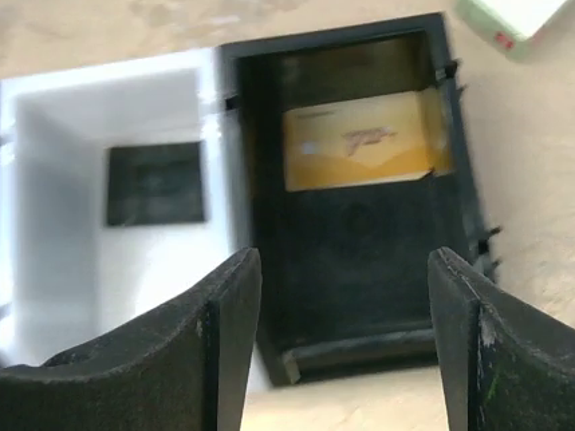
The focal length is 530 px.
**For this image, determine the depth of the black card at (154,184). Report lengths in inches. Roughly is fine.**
The depth is 14 inches.

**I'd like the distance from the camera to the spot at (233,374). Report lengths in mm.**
About 116 millimeters.

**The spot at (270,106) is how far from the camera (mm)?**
Its depth is about 314 millimeters.

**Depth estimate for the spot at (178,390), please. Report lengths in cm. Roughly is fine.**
Somewhere near 8 centimeters.

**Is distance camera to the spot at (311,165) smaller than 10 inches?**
nope

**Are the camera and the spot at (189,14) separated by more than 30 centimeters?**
yep

